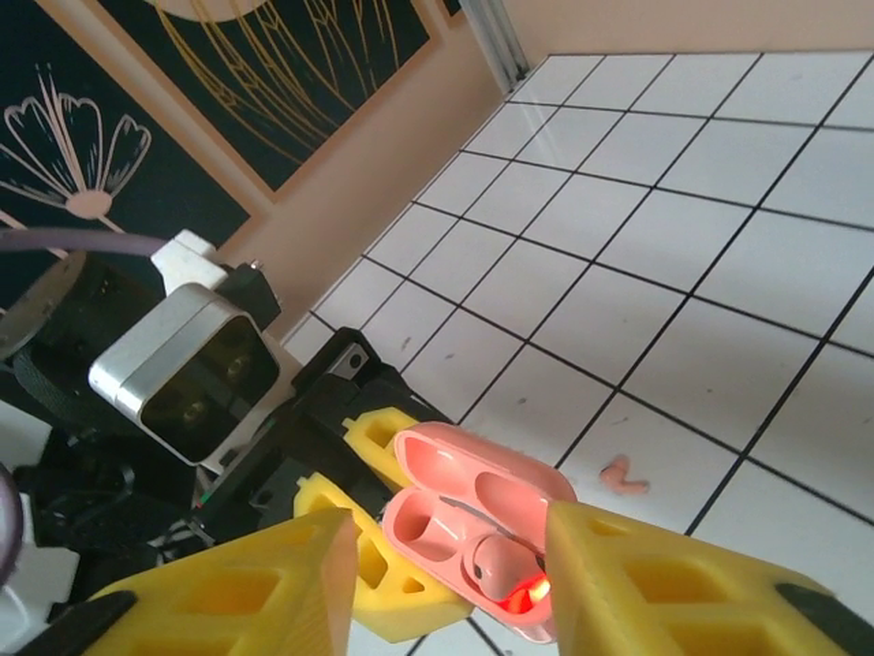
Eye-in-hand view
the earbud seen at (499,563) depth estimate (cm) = 13
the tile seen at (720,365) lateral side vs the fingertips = right
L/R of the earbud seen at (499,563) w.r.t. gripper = right
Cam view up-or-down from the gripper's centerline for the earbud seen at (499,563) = down
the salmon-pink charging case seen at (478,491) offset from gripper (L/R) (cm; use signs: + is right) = 1
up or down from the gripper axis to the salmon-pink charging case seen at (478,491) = down
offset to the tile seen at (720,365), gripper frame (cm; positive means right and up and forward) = [20, -12, 27]
